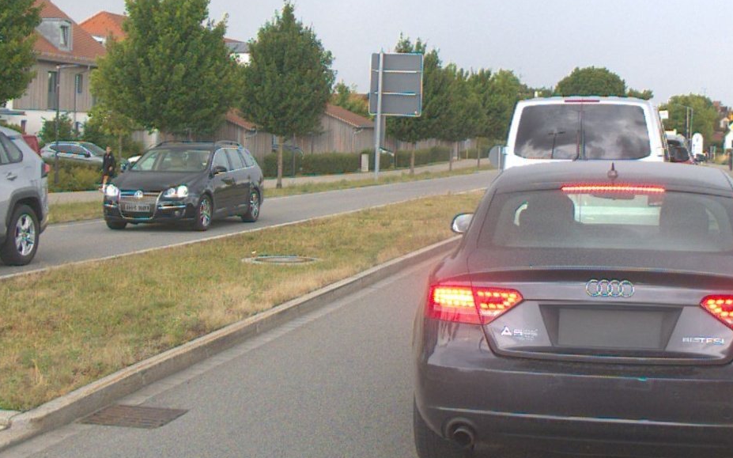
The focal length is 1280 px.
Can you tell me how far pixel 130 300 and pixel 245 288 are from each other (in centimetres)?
131

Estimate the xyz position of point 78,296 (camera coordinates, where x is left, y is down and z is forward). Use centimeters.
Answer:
(259, 58, 1147)

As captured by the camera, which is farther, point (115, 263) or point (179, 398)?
point (115, 263)

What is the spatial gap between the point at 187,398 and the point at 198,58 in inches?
1214

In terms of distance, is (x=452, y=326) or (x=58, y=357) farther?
(x=58, y=357)

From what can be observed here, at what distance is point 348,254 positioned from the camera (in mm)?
16261

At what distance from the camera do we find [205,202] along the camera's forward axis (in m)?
21.5

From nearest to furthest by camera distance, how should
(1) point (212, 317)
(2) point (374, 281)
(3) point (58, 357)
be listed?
(3) point (58, 357) < (1) point (212, 317) < (2) point (374, 281)

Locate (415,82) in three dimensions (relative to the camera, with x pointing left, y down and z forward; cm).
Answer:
(-233, -659, 6035)

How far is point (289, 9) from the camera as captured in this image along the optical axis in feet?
165

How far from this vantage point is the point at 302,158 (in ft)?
234

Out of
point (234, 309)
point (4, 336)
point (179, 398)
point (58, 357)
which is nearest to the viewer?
point (179, 398)

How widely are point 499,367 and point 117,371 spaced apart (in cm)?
359

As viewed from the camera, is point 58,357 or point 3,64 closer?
point 58,357

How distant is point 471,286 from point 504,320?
0.19m

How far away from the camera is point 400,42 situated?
73.0 meters

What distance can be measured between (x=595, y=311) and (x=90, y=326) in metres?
5.42

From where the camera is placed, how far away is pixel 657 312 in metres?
5.21

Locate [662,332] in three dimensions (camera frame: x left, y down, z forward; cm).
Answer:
(-117, 39, 516)

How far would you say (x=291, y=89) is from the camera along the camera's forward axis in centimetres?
4902

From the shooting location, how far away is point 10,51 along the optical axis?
26.4 m

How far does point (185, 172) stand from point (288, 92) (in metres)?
26.2

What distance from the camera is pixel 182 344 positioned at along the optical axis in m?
9.05
